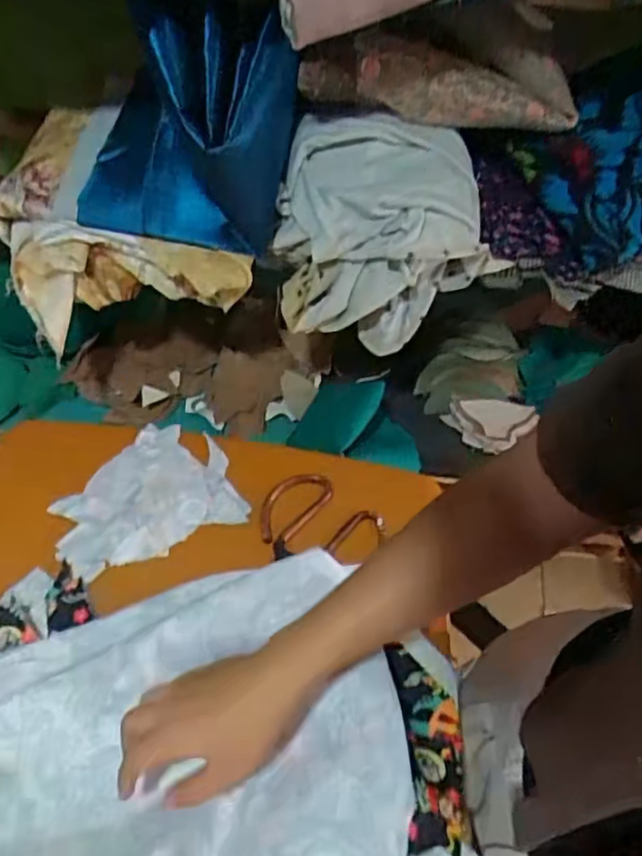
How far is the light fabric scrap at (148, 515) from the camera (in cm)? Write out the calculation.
Edge pixels: (56, 559), (232, 484)
True size ≈ 19.3 cm
Size in the image = √((232 - 56)² + (559 - 484)²) = 191 px
Focal length ≈ 660 px
Depth = focal length · true size / size in the image = 660 · 19.3 / 191 = 66.7 cm
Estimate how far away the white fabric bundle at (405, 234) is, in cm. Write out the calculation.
Edge pixels: (389, 114), (389, 356)
True size ≈ 23.2 cm
Size in the image = 356 - 114 = 242 px
Depth = focal length · true size / size in the image = 660 · 23.2 / 242 = 63.3 cm
